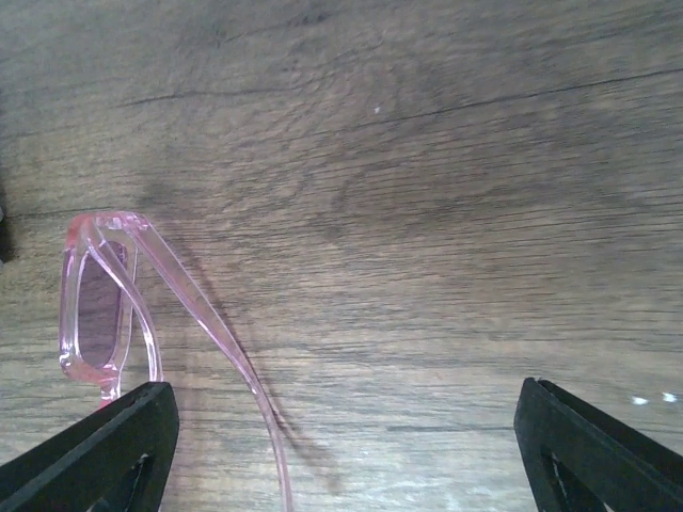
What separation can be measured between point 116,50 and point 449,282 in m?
0.174

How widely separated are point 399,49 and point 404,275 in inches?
3.19

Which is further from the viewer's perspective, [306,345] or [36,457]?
[306,345]

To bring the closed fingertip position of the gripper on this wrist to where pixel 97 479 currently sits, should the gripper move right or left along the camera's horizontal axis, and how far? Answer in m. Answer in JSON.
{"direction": "left", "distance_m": 0.042}

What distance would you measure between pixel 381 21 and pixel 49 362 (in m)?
0.214

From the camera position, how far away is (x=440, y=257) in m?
0.147

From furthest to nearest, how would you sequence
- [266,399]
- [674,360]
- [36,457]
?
[266,399], [674,360], [36,457]

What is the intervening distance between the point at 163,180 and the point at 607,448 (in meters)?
0.175

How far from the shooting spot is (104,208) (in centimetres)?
18.8

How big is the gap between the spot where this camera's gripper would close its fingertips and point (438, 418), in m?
0.068

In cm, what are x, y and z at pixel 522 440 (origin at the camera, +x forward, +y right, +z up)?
(9.8, 4.3, -4.4)

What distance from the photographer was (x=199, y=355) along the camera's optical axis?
177 millimetres

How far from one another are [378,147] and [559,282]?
0.253ft

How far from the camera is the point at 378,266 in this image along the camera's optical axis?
0.153m

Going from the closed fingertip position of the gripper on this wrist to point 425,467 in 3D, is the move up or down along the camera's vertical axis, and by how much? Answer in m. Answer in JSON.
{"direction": "down", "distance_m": 0.043}

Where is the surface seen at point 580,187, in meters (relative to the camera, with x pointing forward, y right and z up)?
(0.133, 0.078, 0.022)

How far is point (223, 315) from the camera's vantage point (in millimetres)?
172

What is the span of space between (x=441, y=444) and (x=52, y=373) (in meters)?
0.184

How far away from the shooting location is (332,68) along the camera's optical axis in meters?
0.155

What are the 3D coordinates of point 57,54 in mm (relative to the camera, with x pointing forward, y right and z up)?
(193, -132, 94)

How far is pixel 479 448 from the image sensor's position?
14.5 centimetres

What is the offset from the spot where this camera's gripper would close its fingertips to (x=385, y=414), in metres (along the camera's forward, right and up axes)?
(0.059, 0.016, -0.024)

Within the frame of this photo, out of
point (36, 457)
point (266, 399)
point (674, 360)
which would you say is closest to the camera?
point (36, 457)

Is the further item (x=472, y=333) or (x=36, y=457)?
(x=472, y=333)

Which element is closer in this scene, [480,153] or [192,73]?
[480,153]

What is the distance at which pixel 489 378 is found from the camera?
143 millimetres

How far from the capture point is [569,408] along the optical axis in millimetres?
78
